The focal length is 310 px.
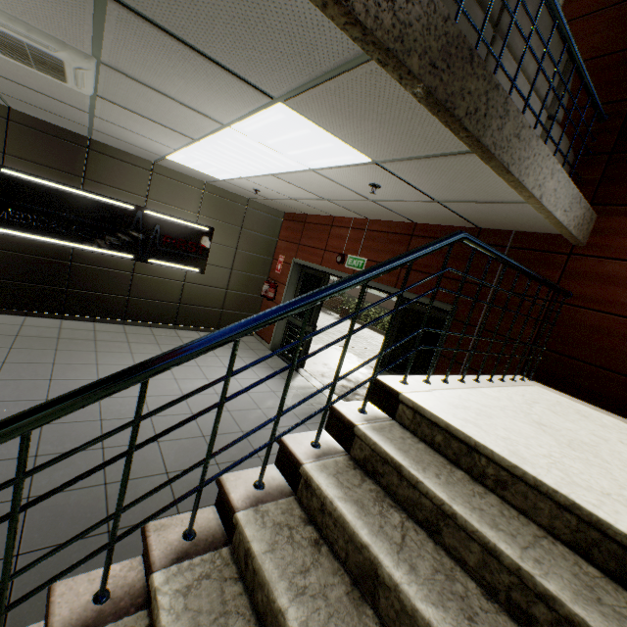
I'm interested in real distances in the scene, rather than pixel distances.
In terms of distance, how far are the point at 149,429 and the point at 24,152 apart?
16.3 feet

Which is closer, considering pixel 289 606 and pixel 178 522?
pixel 289 606

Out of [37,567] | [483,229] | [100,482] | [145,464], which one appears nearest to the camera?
[37,567]

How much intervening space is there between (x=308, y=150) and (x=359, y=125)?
880 millimetres

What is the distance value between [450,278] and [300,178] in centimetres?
238

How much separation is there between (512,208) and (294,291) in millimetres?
5135

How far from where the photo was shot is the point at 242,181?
17.6 feet

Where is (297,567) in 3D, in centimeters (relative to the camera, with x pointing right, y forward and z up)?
(-6, 117, -95)

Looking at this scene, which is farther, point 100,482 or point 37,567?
point 100,482

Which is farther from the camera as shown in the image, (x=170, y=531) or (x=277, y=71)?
(x=277, y=71)

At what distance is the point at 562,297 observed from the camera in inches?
124

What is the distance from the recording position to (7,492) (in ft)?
7.91

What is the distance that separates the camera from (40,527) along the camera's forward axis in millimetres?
2230

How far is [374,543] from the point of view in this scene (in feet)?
3.78

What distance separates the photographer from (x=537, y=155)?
211 centimetres

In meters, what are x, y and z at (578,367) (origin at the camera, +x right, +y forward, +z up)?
(2.58, 3.05, -0.53)

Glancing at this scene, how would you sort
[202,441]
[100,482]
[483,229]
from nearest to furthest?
[100,482] → [202,441] → [483,229]

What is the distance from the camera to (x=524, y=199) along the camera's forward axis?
2369mm

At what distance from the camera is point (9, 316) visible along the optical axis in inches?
212

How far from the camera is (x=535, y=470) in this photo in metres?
1.29

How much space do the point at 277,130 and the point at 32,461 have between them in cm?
356

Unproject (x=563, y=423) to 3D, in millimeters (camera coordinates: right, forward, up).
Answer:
(1662, 2082, -732)

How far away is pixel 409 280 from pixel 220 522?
158 inches
